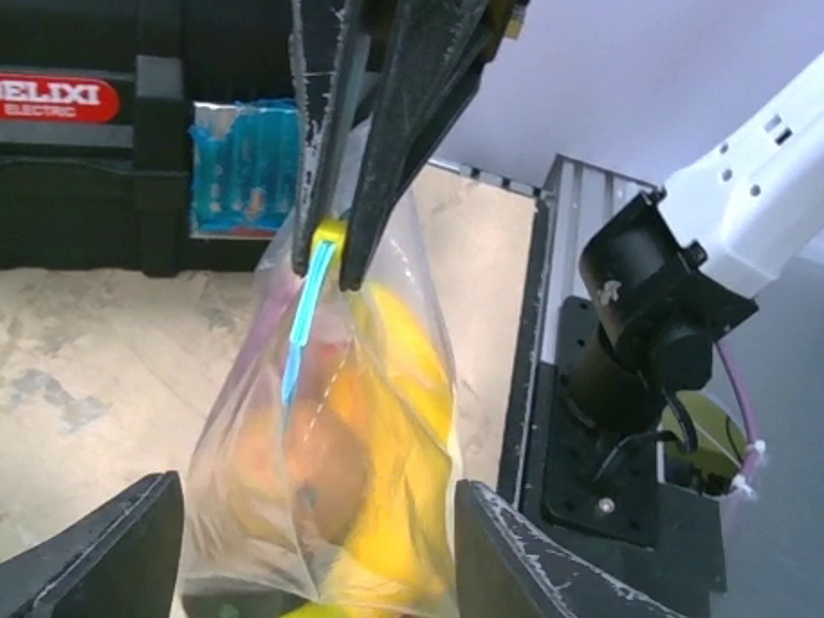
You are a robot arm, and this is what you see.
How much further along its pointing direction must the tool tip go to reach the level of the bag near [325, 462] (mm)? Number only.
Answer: 61
